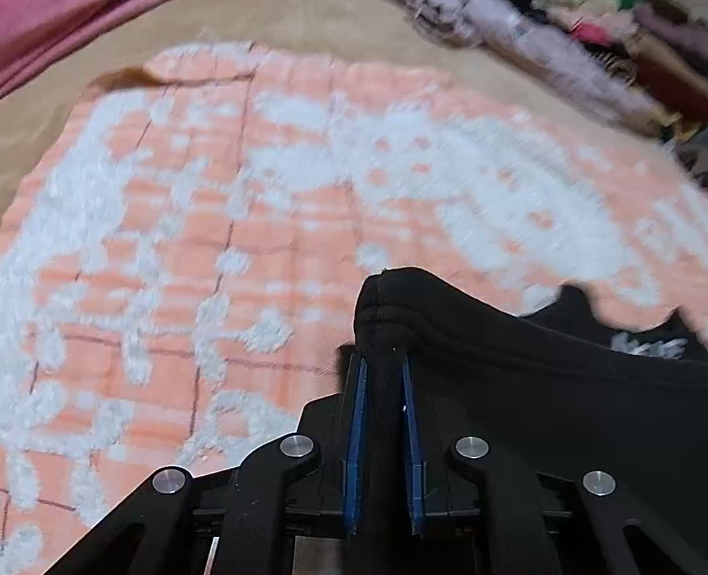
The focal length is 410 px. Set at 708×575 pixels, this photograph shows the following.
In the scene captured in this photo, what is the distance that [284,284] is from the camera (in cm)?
21.2

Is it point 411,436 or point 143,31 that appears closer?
point 411,436

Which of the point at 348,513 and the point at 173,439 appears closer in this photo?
the point at 348,513

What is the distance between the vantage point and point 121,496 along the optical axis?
12.6 cm

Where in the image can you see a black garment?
[616,418]

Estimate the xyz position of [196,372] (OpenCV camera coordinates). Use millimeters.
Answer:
(-69, 37, 167)

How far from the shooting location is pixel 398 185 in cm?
29.4

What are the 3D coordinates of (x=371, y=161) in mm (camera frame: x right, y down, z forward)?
(12, -96, 305)

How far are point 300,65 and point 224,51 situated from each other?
0.085m

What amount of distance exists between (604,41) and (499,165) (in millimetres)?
1381

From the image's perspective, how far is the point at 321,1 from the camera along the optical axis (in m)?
0.628

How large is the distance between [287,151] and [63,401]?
0.736 feet

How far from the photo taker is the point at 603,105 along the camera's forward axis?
2.039 feet

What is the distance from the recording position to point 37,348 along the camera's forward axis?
149 millimetres

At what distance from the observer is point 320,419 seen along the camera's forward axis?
0.294ft

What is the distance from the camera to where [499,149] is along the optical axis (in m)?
0.374

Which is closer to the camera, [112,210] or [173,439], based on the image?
[173,439]

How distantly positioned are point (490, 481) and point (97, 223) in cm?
23.3

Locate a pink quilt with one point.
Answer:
(15, 17)
